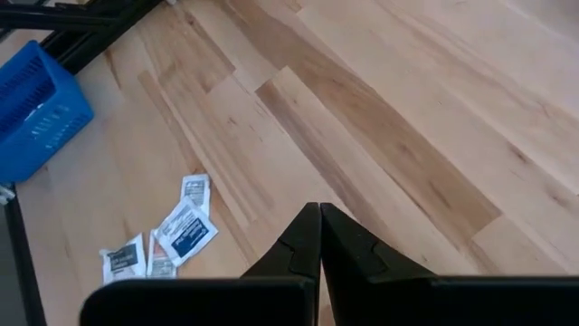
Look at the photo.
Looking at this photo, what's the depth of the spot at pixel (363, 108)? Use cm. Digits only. 27
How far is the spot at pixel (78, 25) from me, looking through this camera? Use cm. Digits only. 37
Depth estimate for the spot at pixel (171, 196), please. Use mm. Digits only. 303
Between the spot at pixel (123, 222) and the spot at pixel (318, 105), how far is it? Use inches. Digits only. 9
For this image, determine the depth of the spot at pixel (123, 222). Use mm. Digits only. 311
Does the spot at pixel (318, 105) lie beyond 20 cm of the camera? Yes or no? yes
